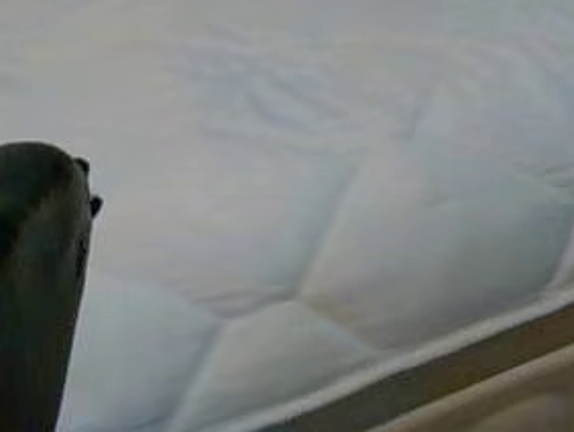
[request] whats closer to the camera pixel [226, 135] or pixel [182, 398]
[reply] pixel [182, 398]
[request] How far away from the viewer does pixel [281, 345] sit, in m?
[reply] 0.368
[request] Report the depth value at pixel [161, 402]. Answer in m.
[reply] 0.352
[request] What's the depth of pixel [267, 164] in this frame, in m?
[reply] 0.428
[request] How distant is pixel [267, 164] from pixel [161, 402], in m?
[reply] 0.135
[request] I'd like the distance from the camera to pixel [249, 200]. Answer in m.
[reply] 0.408
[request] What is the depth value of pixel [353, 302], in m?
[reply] 0.378
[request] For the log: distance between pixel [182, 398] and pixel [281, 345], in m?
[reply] 0.048
